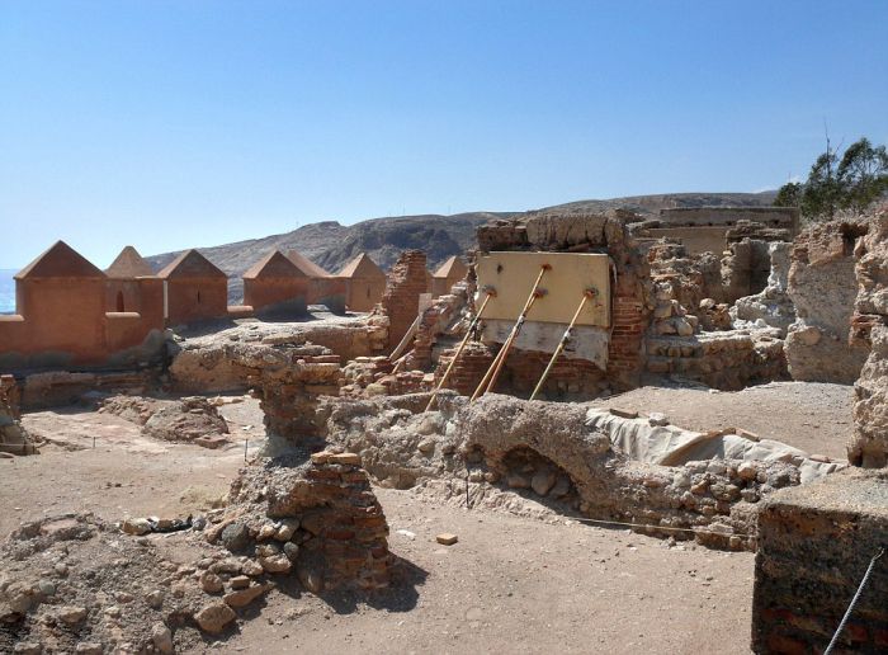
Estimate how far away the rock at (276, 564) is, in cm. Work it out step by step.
Edge pixels: (262, 568), (291, 561)
Actual size: about 17.5 cm
Size in pixels = sqrt((291 - 262)^2 + (568 - 561)^2) = 30 px
Focal length: about 820 px
Distance from the camera = focal length * actual size / size in pixels = 820 * 17.5 / 30 = 478.3 cm
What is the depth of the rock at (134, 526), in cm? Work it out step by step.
Edge pixels: (120, 527), (151, 527)
Actual size: about 20.9 cm
Size in pixels = 151 - 120 = 31 px
Distance from the camera = focal length * actual size / size in pixels = 820 * 20.9 / 31 = 552.8 cm
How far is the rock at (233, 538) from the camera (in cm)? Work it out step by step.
Edge pixels: (236, 521), (236, 553)
Actual size: about 19.7 cm
Size in pixels = 553 - 521 = 32 px
Distance from the camera = focal length * actual size / size in pixels = 820 * 19.7 / 32 = 504.8 cm
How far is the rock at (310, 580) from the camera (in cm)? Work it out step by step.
Edge pixels: (298, 580), (323, 580)
Actual size: about 14.7 cm
Size in pixels = 323 - 298 = 25 px
Distance from the camera = focal length * actual size / size in pixels = 820 * 14.7 / 25 = 482.2 cm
